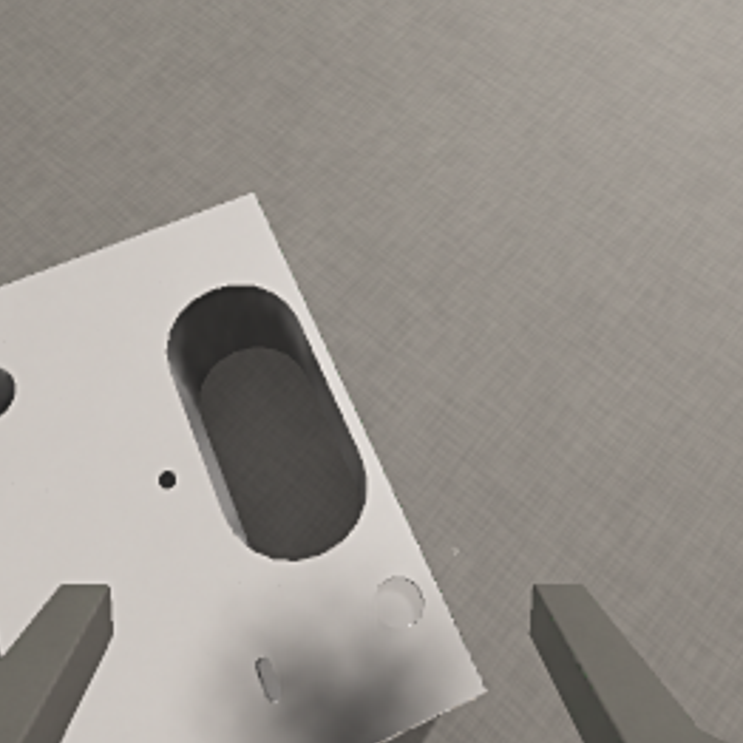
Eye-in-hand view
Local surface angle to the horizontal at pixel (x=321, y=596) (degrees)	0°
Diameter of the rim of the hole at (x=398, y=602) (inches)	0.7 in
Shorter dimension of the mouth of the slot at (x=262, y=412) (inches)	2.1 in
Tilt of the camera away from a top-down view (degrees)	21°
